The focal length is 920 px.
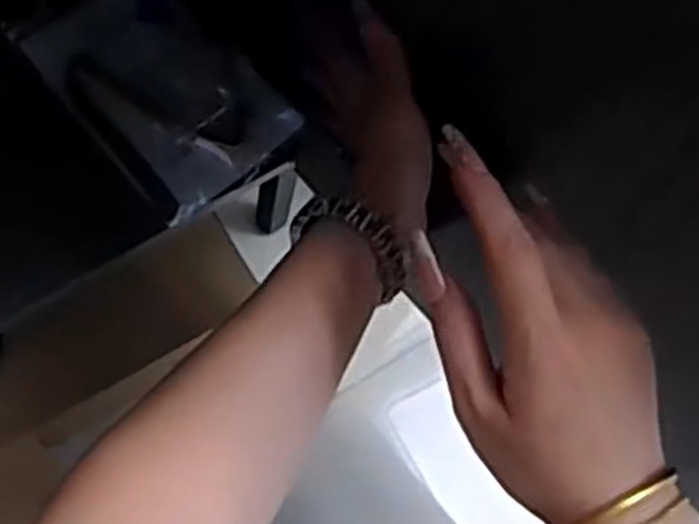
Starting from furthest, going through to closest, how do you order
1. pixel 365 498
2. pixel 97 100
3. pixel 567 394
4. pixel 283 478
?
pixel 365 498 → pixel 97 100 → pixel 283 478 → pixel 567 394

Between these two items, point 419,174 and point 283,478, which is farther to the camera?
point 419,174

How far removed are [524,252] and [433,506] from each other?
54.2cm

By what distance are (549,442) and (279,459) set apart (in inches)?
4.36

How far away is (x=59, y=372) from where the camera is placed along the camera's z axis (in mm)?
796

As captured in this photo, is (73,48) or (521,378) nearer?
(521,378)

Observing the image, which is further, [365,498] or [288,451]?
[365,498]

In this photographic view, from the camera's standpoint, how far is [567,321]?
13.54 inches

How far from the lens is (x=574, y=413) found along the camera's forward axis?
1.128 ft

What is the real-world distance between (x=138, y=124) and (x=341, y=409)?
338 millimetres

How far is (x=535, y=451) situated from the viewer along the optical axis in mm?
350

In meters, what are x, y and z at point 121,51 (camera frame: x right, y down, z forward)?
(-0.183, -0.170, 0.720)

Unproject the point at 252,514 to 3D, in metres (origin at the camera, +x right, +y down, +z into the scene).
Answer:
(-0.039, 0.102, 0.372)

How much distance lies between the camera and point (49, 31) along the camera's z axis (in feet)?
2.337

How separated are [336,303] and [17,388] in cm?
46.4

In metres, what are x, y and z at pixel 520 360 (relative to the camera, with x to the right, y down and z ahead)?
(0.061, 0.036, 0.347)

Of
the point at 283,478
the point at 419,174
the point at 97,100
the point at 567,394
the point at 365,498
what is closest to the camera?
the point at 567,394

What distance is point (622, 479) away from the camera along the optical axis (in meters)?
0.354

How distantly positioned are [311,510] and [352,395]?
0.112m

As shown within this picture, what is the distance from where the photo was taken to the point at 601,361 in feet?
1.151

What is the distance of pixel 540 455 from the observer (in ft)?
1.144

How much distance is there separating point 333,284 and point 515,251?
106mm

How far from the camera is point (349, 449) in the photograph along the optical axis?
0.867 m
